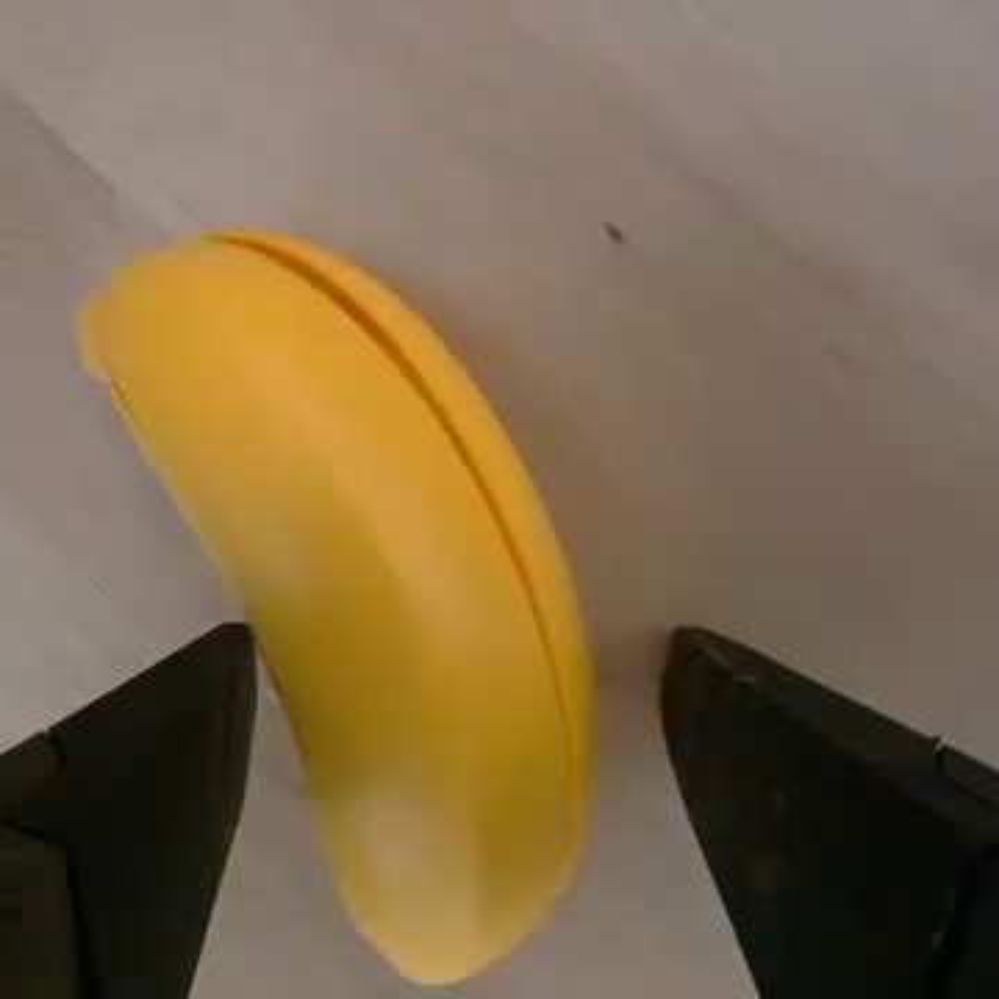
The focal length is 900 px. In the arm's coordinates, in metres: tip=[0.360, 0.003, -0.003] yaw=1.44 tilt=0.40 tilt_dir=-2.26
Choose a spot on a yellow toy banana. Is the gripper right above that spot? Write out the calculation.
Yellow toy banana: pixel (378, 556)
Where the gripper would land: (468, 665)
Error right in the image: about -0.001 m
Error up in the image: about 0.019 m
Image right, in the arm's axes = (cos(yaw), sin(yaw)) = (cos(1.44), sin(1.44)) = (0.130, 0.991)
Image up, in the arm's axes = (-sin(yaw), cos(yaw)) = (-0.991, 0.130)
Move = error right * image right + error up * image up = -0.001 * (0.130, 0.991) + 0.019 * (-0.991, 0.130) = (-0.019, 0.001) m
Goal = tip + move = (0.360, 0.003) + (-0.019, 0.001) = (0.341, 0.004) m
Length of the move = sqrt((-0.019)^2 + 0.001^2) = 0.019 m
Lined up (within 0.02 m)? 0.019 < 0.02, so yes
